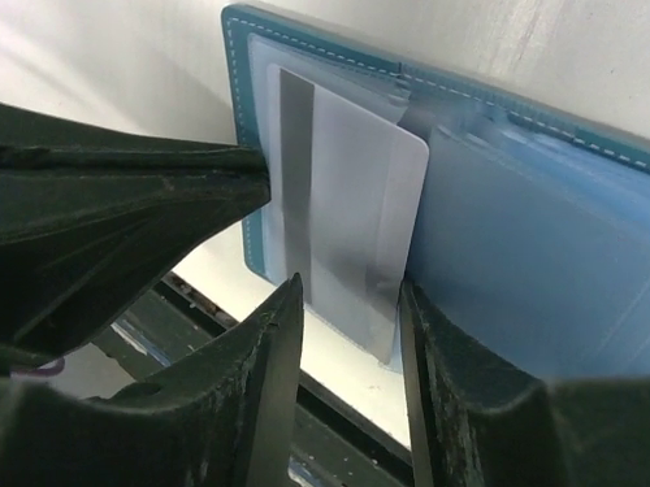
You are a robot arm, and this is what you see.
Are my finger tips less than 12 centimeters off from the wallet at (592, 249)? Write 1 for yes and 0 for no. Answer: 1
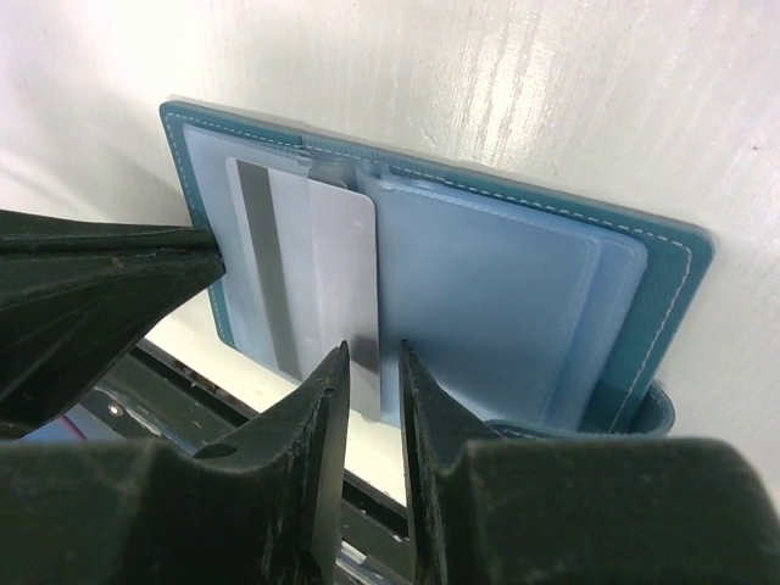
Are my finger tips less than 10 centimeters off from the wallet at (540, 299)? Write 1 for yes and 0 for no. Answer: 1
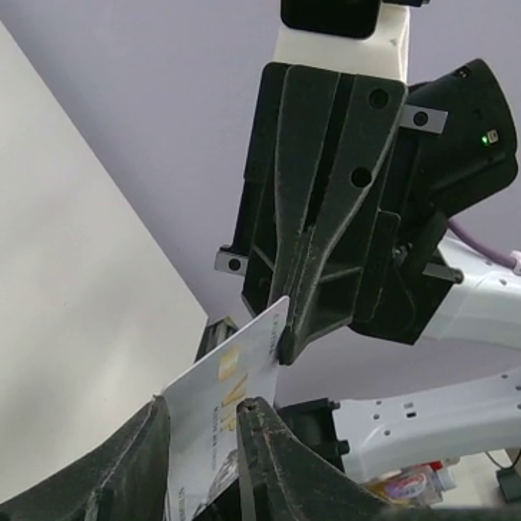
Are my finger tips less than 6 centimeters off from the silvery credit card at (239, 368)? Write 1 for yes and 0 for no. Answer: 1
